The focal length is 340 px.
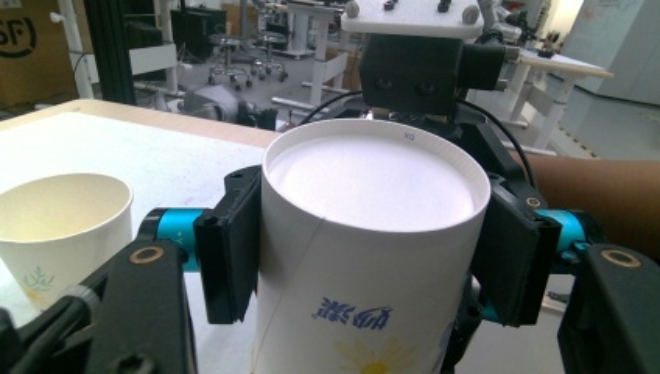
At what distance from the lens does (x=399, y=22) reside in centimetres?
12.8

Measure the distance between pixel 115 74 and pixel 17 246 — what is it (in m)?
1.267

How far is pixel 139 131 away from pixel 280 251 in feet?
1.590

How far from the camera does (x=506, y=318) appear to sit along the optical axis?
8.0cm

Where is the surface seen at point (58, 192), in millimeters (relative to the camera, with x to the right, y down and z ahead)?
(-175, 4, 215)

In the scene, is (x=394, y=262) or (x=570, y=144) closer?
(x=394, y=262)

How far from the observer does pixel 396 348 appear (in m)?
0.080

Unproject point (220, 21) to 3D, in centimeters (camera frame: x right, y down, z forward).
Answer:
(-130.5, -196.4, 398.7)

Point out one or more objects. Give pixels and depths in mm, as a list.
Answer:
- open cup (59, 226): 219 mm
- paper cup (366, 257): 71 mm

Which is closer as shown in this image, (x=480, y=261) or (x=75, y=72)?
(x=480, y=261)

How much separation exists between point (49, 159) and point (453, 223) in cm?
46.4

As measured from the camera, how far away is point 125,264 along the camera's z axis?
0.213ft

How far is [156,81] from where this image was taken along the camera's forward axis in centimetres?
261.0

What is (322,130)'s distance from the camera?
109mm

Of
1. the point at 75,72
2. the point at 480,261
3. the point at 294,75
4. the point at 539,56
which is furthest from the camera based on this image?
the point at 294,75

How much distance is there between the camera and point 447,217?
7.8 centimetres

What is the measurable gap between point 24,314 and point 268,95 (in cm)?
281.9

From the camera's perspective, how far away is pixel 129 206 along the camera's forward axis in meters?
0.201
